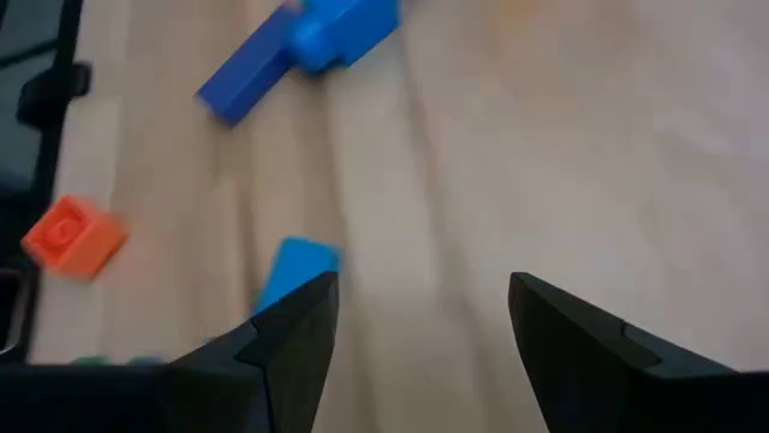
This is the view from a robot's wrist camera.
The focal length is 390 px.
You point straight at the blue block @ (260, 61) after moving 0.080 m left and 0.061 m up.
In the pointing direction, the distance still to close between the jaws and the blue block @ (260, 61) is 0.132 m.
